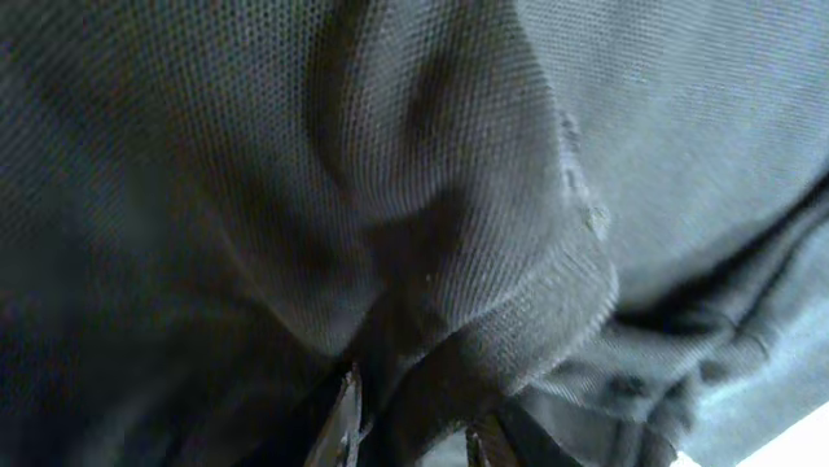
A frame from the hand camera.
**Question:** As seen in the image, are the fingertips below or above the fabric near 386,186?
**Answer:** Below

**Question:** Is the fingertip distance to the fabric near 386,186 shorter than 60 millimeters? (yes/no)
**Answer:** Yes

